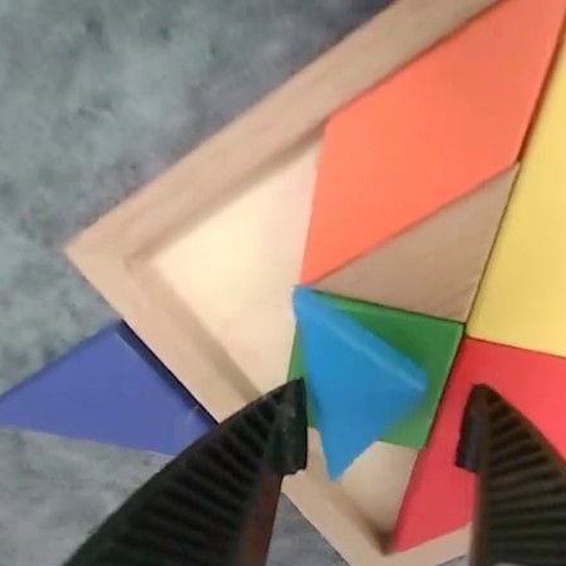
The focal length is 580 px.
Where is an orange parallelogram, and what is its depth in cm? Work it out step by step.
Pixel: (428, 143)
Endpoints: (390, 77), (469, 191)
Size in pixels = sqrt((469 - 390)^2 + (191 - 77)^2) = 139 px
Real size ≈ 2.6 cm
Distance from the camera = focal length * real size / size in pixels = 580 * 2.6 / 139 = 10.8 cm
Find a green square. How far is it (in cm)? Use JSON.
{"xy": [428, 348], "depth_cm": 12.7}
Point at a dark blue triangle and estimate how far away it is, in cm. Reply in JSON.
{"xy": [102, 392], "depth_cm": 14.6}
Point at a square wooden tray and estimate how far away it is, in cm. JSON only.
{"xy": [209, 159], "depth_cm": 11.7}
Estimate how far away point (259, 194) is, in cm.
12.3
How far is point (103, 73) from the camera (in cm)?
11.2
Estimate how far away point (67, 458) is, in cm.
16.5
